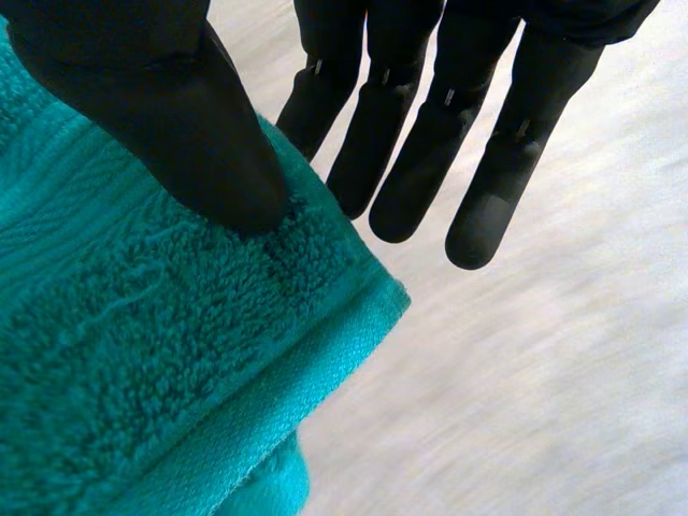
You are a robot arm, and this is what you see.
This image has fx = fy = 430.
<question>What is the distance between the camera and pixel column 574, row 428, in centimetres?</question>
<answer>46.2 cm</answer>
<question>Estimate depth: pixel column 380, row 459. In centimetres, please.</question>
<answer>45.0 cm</answer>
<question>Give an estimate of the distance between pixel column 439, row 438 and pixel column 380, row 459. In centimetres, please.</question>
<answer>6.8 cm</answer>
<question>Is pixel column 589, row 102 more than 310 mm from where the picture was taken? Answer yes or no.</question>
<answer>Yes</answer>
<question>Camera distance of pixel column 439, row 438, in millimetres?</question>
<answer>456 mm</answer>
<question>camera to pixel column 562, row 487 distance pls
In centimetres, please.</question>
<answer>45.4 cm</answer>
